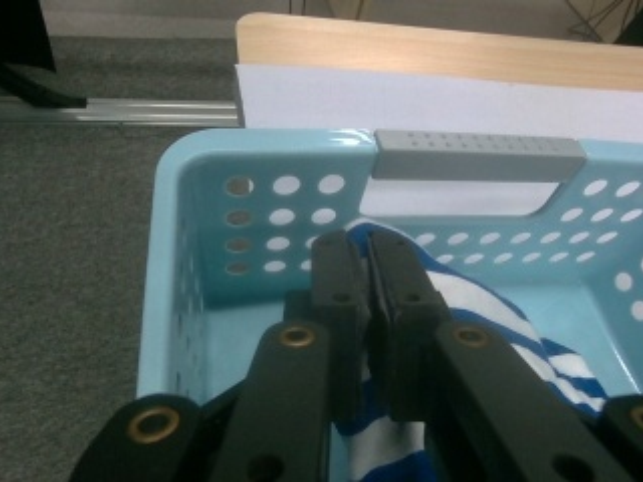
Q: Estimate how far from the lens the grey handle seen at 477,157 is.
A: 14.9 centimeters
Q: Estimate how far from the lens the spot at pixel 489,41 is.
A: 39.5 centimeters
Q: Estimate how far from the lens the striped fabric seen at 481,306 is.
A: 11.2 centimeters
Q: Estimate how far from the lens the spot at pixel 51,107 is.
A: 104.1 centimeters
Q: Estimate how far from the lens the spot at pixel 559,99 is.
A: 32.7 centimeters
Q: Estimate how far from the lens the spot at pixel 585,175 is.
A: 16.4 centimeters
